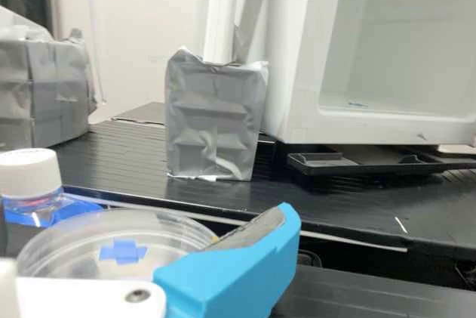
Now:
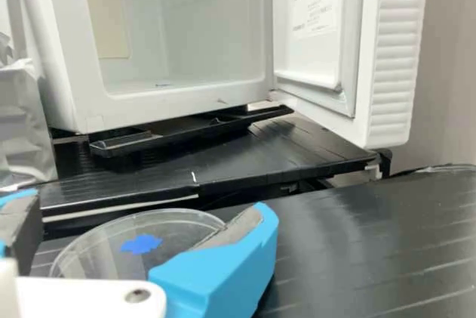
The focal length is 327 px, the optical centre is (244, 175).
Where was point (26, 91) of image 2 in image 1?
[255, 92]
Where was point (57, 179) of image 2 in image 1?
[250, 181]
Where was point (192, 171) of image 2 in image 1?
[396, 217]
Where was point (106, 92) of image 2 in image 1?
[318, 106]
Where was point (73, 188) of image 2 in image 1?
[267, 196]
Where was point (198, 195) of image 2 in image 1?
[406, 249]
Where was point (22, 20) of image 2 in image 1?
[256, 19]
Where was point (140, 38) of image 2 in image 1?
[330, 49]
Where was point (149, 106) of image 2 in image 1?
[351, 127]
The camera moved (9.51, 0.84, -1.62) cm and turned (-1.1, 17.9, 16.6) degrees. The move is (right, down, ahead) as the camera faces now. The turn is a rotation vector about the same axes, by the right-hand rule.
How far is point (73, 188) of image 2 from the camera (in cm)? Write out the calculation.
Same point in image 1: (267, 196)
Lens distortion: small
Corrected for the turn = (267, 196) rotated by (1.1, -17.9, -16.6) degrees = (169, 198)
Parallax in x = 169 − 73 = 96 px
Pixels from centre = 169 − 244 = -75 px
Depth = (focal length × move right − pixels from centre × move ahead) ÷ parallax = (327 × 9.51 − (-75) × (-1.62)) ÷ 96 = (3109.77 − 121.5) ÷ 96 = 2988.27 ÷ 96 = 31.1 cm
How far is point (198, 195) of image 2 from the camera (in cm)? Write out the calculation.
Same point in image 1: (406, 249)
Lens distortion: small
Corrected for the turn = (406, 249) rotated by (1.1, -17.9, -16.6) degrees = (305, 205)
Parallax in x = 305 − 198 = 107 px
Pixels from centre = 305 − 244 = 61 px
Depth = (focal length × move right − pixels from centre × move ahead) ÷ parallax = (327 × 9.51 − 61 × (-1.62)) ÷ 107 = (3109.77 − (-98.82)) ÷ 107 = 3208.59 ÷ 107 = 30.0 cm
